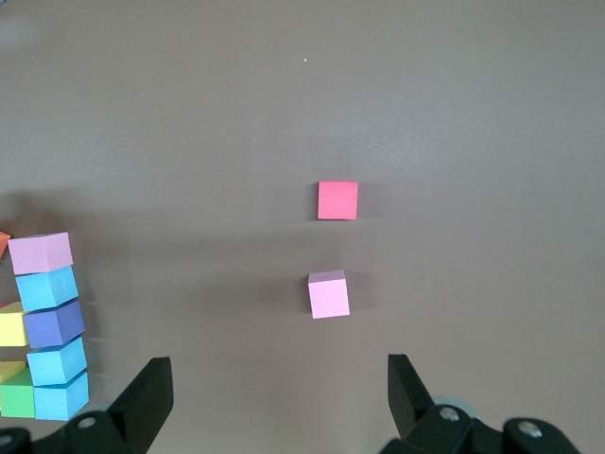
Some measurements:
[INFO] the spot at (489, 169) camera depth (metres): 0.606
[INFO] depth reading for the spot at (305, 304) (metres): 0.654
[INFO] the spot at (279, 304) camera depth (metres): 0.657
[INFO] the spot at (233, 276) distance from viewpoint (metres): 0.655
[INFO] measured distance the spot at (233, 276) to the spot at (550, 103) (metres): 0.603
